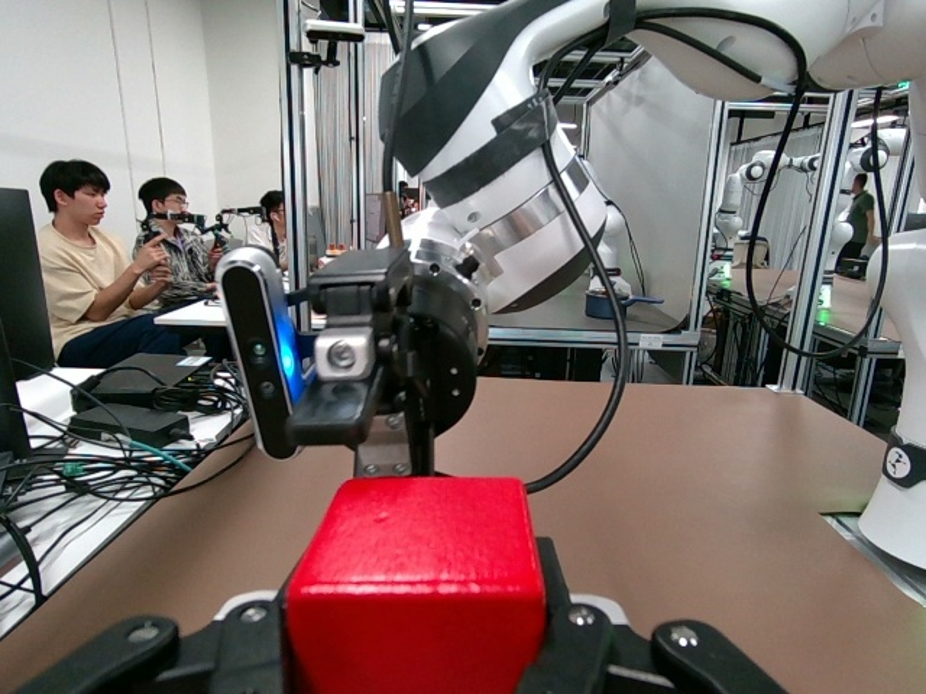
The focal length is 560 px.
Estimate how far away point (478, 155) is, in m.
0.322
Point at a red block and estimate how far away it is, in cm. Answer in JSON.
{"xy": [415, 589], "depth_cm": 9.9}
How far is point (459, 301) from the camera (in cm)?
31.3
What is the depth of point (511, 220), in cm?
33.7
